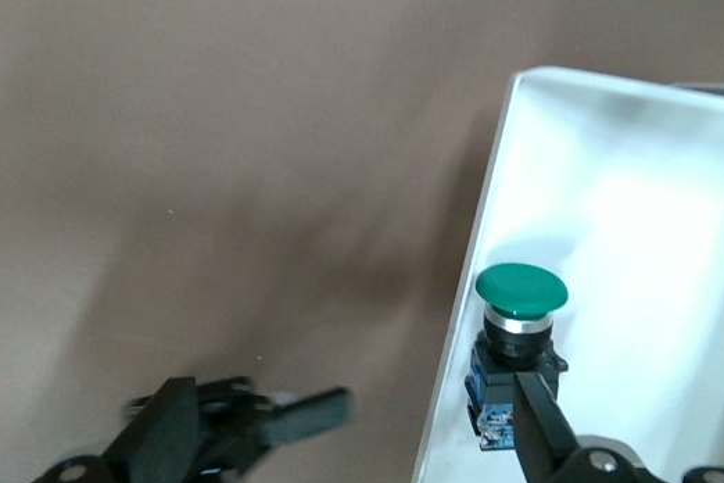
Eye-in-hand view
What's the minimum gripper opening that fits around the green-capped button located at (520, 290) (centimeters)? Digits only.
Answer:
3.8
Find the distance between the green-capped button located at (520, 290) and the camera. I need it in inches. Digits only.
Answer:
8.8
